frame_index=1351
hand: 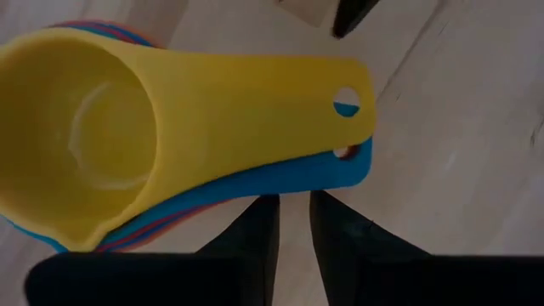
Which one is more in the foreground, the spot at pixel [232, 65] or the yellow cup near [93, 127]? the spot at pixel [232, 65]
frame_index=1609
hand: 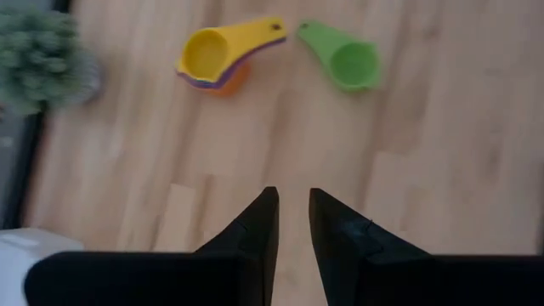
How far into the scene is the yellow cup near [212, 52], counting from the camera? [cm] 35.8 cm
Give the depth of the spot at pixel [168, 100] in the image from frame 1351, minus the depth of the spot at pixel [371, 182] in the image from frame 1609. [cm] -27.3 cm
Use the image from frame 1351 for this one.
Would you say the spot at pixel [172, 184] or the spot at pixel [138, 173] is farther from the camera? the spot at pixel [138, 173]
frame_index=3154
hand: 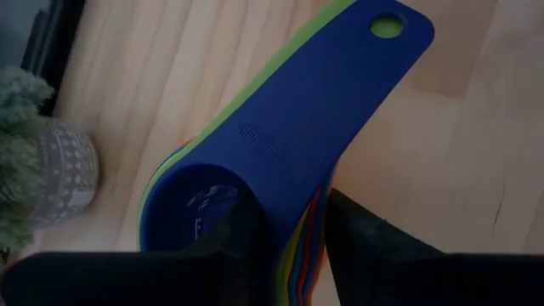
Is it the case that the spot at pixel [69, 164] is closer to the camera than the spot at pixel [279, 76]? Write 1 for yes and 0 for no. 0
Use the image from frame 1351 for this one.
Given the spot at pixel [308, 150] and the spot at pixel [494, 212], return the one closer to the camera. the spot at pixel [308, 150]
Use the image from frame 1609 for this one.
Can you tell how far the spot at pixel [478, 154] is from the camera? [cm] 33.2 cm
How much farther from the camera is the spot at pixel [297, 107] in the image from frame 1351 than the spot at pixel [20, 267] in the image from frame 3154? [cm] 5.2 cm
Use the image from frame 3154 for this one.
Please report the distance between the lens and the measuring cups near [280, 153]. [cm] 8.3 cm
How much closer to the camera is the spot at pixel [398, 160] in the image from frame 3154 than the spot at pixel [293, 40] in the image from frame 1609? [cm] 22.3 cm
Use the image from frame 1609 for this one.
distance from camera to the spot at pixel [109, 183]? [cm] 43.0 cm
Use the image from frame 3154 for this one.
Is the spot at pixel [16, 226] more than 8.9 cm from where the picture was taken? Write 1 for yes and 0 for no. 1
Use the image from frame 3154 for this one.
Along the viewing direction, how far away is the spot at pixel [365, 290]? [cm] 6.8 cm
